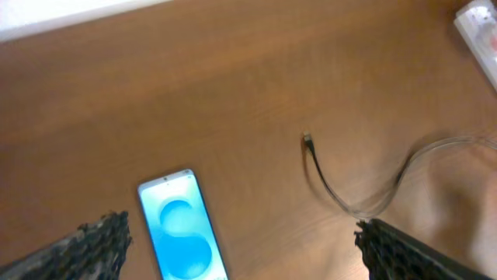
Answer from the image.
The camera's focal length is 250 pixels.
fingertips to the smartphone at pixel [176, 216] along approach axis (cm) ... 17.5
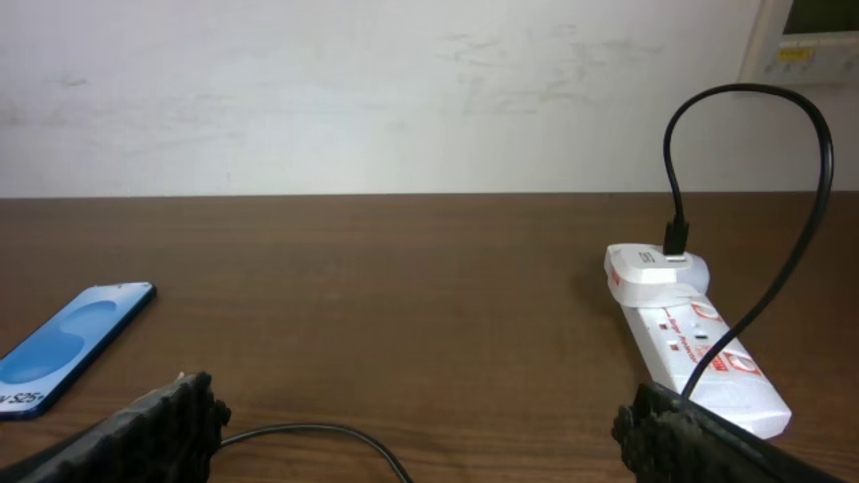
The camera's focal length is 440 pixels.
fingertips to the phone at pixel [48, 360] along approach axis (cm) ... 20.3
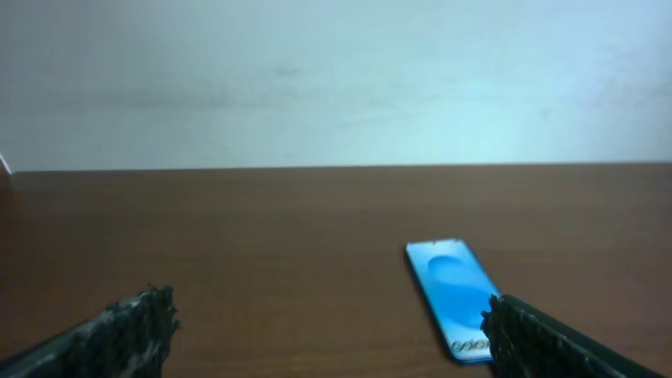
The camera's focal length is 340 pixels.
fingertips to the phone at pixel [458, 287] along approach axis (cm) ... 20.1
